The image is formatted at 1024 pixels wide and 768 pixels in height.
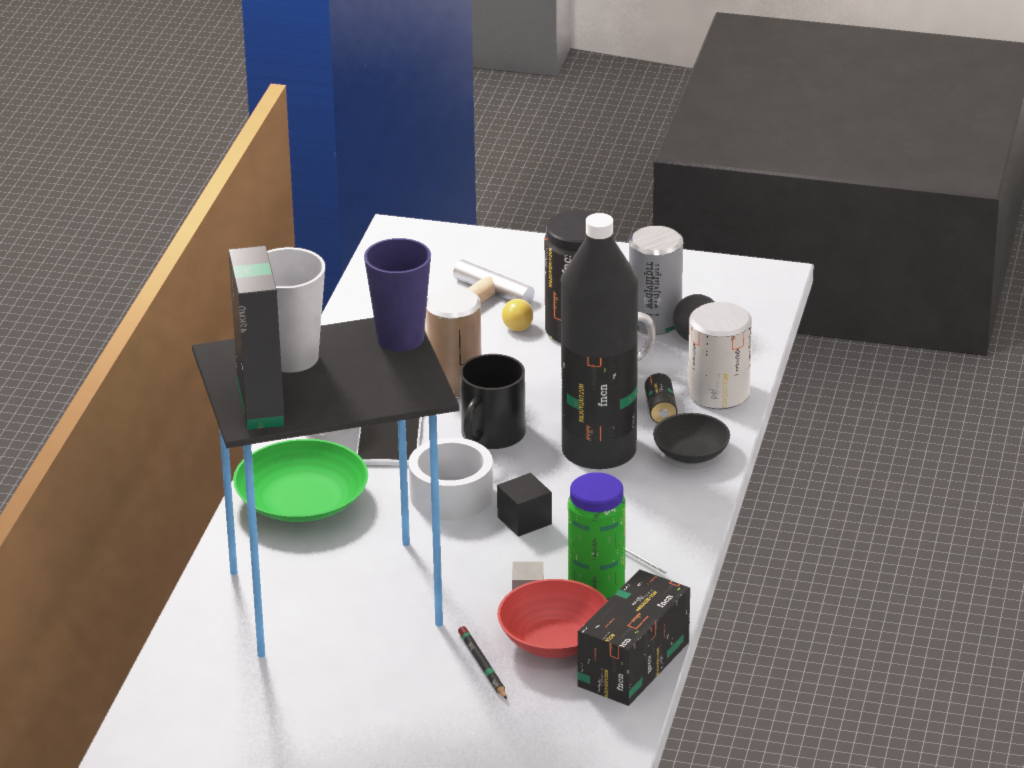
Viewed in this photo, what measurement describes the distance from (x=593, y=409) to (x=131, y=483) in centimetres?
54.6

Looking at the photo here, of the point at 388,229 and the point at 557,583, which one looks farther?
the point at 388,229

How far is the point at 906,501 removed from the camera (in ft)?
17.817

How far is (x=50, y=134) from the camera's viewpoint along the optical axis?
646.8 cm

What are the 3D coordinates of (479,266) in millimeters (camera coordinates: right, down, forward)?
(-41, -148, 4269)

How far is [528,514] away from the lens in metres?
3.823

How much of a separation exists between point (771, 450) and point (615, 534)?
189.9 centimetres

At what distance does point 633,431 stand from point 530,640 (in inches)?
14.71

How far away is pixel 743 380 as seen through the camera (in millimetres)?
4027

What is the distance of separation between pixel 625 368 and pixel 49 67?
3065 mm

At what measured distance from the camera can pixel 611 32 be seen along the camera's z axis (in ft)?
21.913

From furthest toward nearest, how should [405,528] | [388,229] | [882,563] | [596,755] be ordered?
[882,563], [388,229], [405,528], [596,755]

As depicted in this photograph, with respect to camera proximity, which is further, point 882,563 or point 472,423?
point 882,563

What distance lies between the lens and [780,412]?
564.7 centimetres

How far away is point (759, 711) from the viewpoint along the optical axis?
196.59 inches

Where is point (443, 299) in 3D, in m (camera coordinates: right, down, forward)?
(-0.081, -0.100, 4.025)

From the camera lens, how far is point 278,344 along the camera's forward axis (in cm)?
344.1
